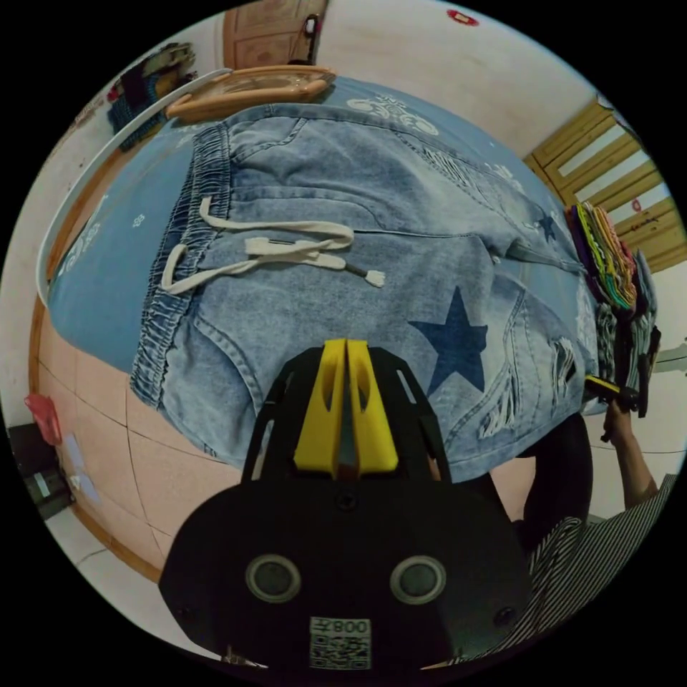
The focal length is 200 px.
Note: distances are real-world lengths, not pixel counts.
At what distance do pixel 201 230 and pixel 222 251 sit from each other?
0.183ft

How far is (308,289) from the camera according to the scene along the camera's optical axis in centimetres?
20.4

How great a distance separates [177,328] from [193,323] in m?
0.020

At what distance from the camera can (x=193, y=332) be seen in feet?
0.553

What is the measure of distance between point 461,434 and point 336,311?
0.224m

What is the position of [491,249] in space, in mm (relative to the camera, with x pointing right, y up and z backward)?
(224, 154, -244)

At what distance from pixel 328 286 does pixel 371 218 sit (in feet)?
0.375

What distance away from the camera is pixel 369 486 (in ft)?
0.166

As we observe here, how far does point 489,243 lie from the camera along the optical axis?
0.765ft

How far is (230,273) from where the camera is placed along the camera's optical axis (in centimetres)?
17.8

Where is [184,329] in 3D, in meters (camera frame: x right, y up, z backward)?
(-0.169, 0.019, -0.166)

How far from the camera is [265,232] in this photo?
0.186 metres

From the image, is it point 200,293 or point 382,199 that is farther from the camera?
point 382,199

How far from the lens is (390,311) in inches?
8.53

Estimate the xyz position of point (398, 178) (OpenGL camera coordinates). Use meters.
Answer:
(0.082, 0.276, -0.250)

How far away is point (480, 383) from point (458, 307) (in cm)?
10.4

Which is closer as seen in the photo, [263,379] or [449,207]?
[263,379]

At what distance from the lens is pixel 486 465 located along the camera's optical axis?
0.236m

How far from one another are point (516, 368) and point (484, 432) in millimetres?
129

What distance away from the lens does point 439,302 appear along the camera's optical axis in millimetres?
221
